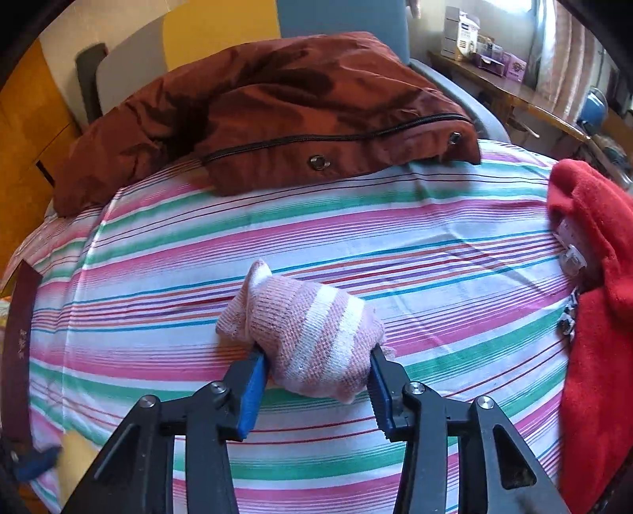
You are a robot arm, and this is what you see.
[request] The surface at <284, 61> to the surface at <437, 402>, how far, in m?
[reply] around 0.275 metres
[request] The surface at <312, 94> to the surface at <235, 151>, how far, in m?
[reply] around 0.090 metres
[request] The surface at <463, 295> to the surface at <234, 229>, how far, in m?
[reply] around 0.182 metres
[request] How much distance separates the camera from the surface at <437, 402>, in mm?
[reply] around 64 millimetres
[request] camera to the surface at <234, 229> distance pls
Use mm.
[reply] around 189 millimetres
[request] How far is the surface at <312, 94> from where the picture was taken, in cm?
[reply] around 18.2 centimetres
